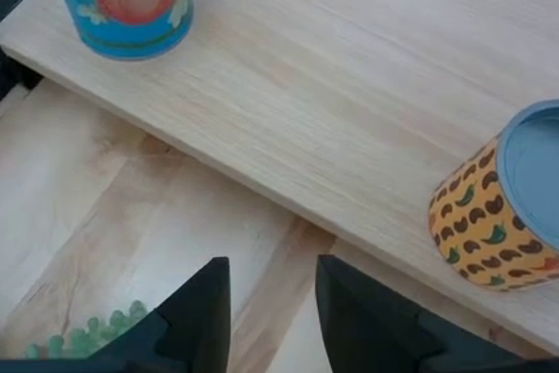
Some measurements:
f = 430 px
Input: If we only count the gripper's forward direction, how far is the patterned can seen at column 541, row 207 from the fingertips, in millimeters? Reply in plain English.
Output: Depth-wise, along the approach, the patterned can seen at column 541, row 207 lies in front of the fingers by 47 mm.
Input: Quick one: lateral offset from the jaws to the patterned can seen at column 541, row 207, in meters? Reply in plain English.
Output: The sideways correction needed to align the end effector with the patterned can seen at column 541, row 207 is 0.101 m to the right.
